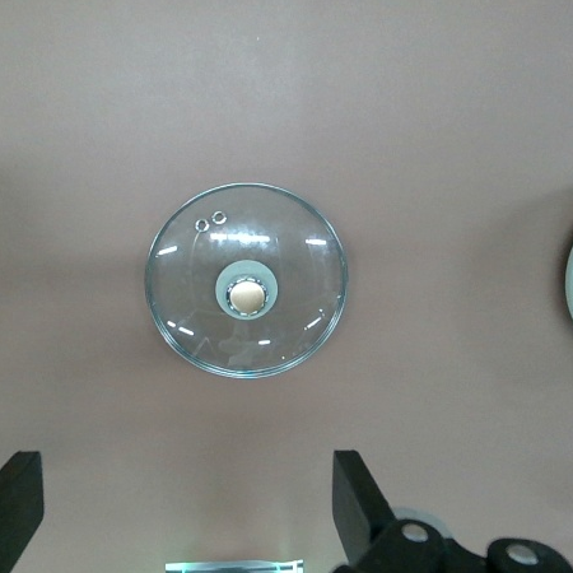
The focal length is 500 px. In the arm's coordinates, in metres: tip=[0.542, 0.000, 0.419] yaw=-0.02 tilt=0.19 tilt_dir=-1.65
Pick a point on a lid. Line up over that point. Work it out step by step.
Lid: pixel (246, 266)
Going straight down, the gripper lands at: (215, 230)
Gap right in the picture ≈ 0.035 m
Gap up in the picture ≈ -0.036 m
Picture right, in the arm's axes = (cos(yaw), sin(yaw)) = (cos(-0.02), sin(-0.02)) = (1.000, -0.020)
Picture up, in the arm's axes = (-sin(yaw), cos(yaw)) = (0.020, 1.000)
Move = gap right × picture right + gap up × picture up = 0.035 × (1.000, -0.020) + (-0.036) × (0.020, 1.000) = (0.034, -0.037) m
Target = tip + move = (0.542, 0.000) + (0.034, -0.037) = (0.576, -0.037) m
Length of the move = √(0.034² + (-0.037)²) = 0.050 m
Already lined up (within 0.02 m)? 0.050 ≥ 0.02, so no
